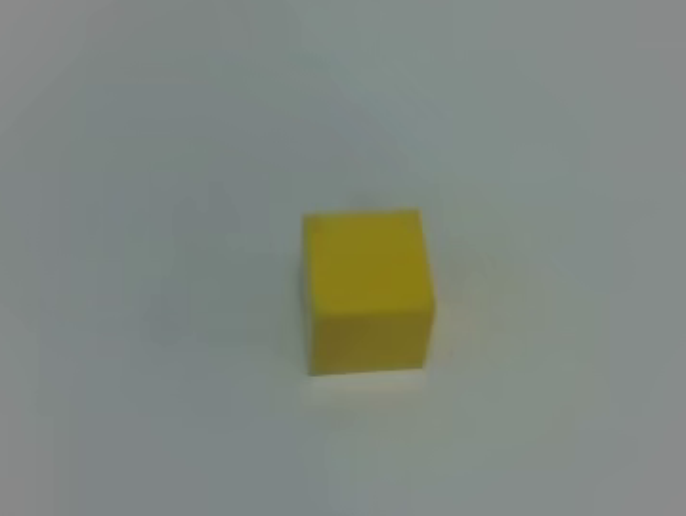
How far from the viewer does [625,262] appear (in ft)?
1.371

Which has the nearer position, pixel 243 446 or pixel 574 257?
pixel 243 446

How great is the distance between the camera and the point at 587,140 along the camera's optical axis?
0.453 metres

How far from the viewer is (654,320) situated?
1.325 feet

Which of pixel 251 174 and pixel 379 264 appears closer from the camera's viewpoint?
pixel 379 264

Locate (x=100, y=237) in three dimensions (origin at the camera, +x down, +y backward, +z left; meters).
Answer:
(-0.007, -0.409, 0.086)

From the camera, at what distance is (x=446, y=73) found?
1.538 ft

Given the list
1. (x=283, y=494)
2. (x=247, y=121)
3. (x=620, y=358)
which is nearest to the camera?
(x=283, y=494)

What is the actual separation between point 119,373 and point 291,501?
7.2 centimetres

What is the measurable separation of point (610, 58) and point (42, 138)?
0.230 m

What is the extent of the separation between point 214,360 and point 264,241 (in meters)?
0.052

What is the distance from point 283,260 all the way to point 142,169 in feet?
0.218

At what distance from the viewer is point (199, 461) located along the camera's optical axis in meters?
0.361

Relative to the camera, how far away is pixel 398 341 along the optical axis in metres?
0.371

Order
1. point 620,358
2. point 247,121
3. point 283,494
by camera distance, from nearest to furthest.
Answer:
1. point 283,494
2. point 620,358
3. point 247,121

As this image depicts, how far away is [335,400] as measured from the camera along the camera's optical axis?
37.7 centimetres

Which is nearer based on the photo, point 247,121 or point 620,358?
point 620,358

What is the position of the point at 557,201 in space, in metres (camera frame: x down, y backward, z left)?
(-0.021, -0.433, -0.080)

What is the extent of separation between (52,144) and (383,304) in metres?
0.152

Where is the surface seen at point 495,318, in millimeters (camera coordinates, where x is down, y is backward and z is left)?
(21, -400, -53)

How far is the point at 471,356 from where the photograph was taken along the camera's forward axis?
39.0cm

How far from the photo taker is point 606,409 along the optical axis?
381mm

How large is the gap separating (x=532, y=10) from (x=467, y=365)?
0.181 metres
